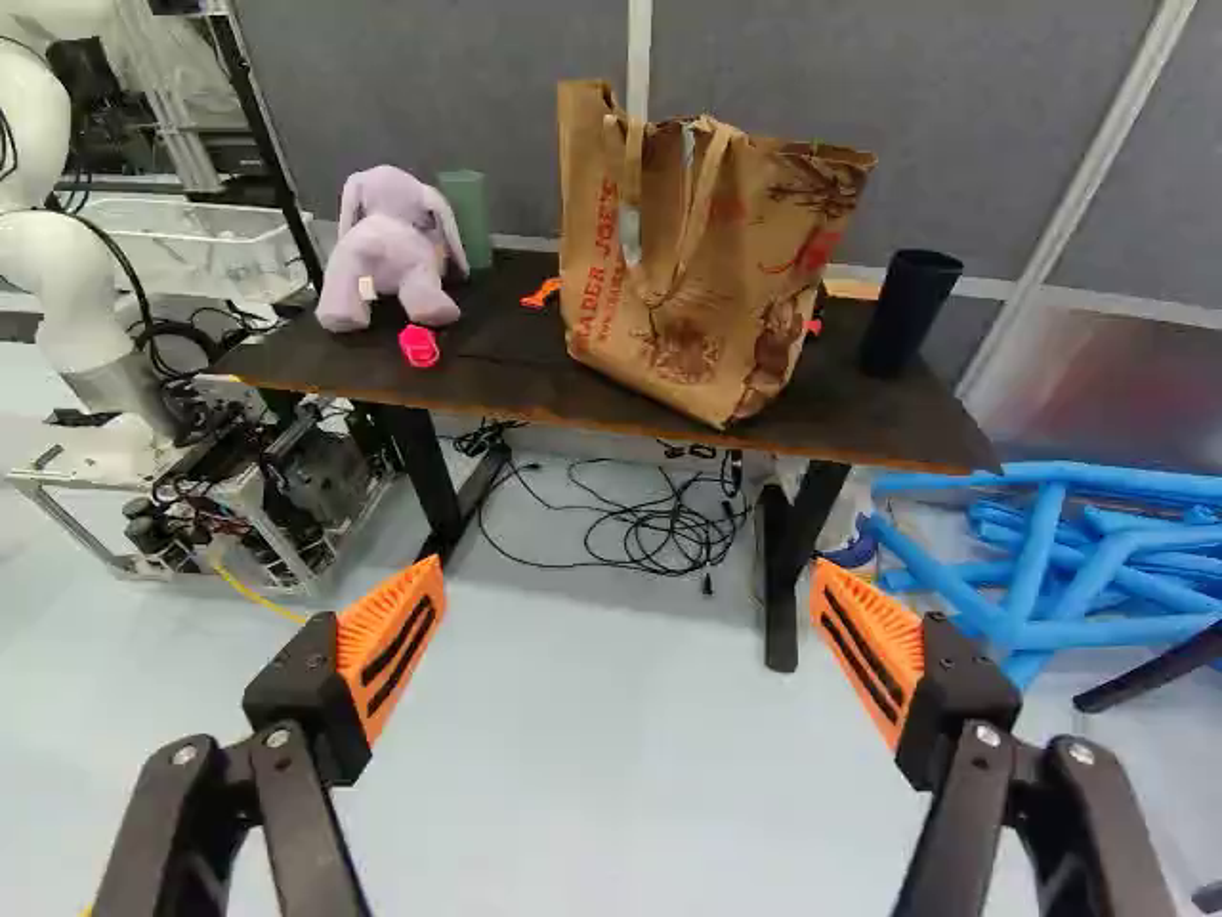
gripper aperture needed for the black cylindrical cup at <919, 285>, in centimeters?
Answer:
7.8 cm
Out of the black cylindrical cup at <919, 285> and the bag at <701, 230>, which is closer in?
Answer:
the bag
